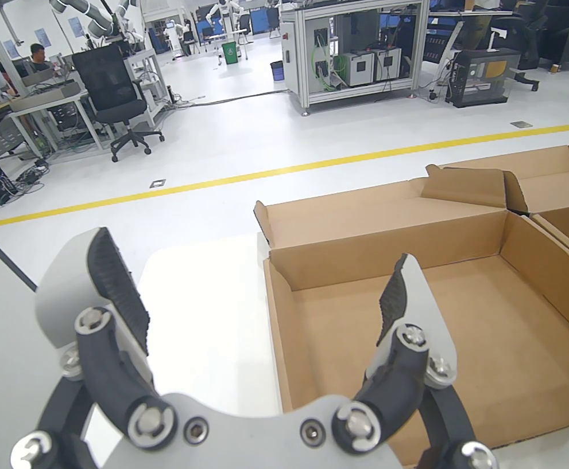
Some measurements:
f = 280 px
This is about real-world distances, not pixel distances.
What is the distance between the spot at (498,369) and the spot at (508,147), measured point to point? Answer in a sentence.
That's roughly 2.3 meters.
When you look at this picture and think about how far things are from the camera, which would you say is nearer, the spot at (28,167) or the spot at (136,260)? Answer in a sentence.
The nearer one is the spot at (136,260).
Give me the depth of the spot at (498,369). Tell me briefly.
Looks like 0.3 meters.
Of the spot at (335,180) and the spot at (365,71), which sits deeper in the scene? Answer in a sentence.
My answer is the spot at (365,71).
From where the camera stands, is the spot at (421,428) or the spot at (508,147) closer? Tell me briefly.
Should be the spot at (421,428).
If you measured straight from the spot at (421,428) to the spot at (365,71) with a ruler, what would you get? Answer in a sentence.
It comes to 3.2 meters.
